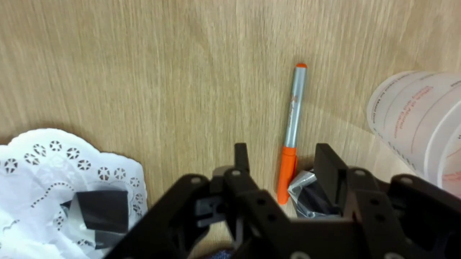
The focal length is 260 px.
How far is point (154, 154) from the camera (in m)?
0.256
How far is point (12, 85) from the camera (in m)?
0.238
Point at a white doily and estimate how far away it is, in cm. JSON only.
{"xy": [53, 166], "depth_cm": 25.9}
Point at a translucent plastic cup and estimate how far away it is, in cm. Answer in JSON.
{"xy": [413, 109], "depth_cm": 18.3}
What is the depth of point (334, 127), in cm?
24.3
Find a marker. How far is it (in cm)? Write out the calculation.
Position in the image: (289, 152)
Edge pixels: (283, 204), (301, 63)
Span in the image = √((301 - 283)² + (204 - 63)²) = 142 px
Physical span ≈ 13.7 cm
Depth = focal length · physical span / span in the image = 260 · 13.7 / 142 = 25.1 cm
